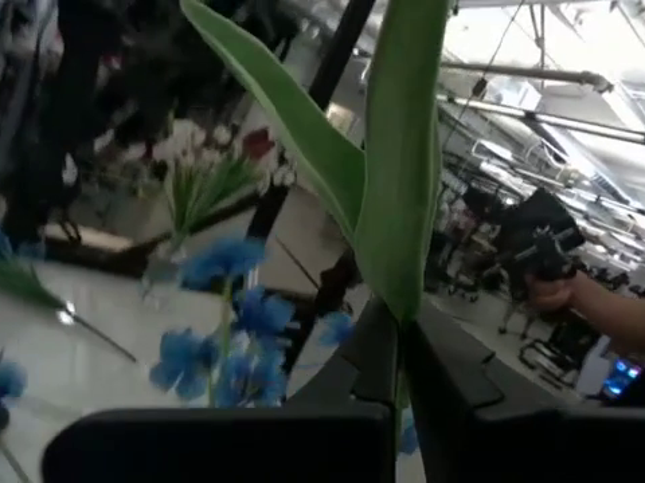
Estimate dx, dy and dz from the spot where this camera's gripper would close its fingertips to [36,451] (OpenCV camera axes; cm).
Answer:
(-28.4, 17.5, 31.7)

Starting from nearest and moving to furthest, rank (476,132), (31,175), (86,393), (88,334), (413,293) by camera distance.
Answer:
1. (413,293)
2. (86,393)
3. (88,334)
4. (31,175)
5. (476,132)

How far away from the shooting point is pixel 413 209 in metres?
0.098

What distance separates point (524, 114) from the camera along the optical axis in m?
4.258

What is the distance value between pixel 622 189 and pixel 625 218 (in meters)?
0.295

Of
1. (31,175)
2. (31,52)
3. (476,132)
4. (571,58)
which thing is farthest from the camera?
(476,132)

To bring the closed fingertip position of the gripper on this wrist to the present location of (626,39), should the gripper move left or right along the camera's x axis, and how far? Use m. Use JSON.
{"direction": "right", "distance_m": 2.334}

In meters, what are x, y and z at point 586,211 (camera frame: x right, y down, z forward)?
(2.798, -0.321, 4.346)

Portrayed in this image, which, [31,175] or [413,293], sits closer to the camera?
[413,293]

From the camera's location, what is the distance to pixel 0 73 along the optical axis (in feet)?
7.892

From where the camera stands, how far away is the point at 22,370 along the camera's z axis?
20.01 inches

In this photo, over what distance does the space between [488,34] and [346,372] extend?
14.931ft

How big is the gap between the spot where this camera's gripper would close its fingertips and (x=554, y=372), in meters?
4.654

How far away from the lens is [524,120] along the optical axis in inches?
169.85

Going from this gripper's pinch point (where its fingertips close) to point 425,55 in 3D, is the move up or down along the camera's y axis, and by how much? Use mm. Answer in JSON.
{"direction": "up", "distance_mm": 59}

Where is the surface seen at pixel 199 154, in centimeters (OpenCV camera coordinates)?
(-18.6, -13.2, 68.7)

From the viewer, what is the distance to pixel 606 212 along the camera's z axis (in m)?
4.267

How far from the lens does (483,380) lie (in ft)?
0.208

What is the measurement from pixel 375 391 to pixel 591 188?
5.111 metres

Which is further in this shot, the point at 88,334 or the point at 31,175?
the point at 31,175

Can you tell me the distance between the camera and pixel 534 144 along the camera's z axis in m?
4.398

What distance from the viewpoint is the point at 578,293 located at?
730mm

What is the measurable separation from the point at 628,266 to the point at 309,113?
5267mm

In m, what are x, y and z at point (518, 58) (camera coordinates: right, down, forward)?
(1.839, -1.726, 3.926)

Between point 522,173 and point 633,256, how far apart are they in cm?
145.4

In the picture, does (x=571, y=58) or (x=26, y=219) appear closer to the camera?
(x=26, y=219)

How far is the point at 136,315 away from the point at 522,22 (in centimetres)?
404.0
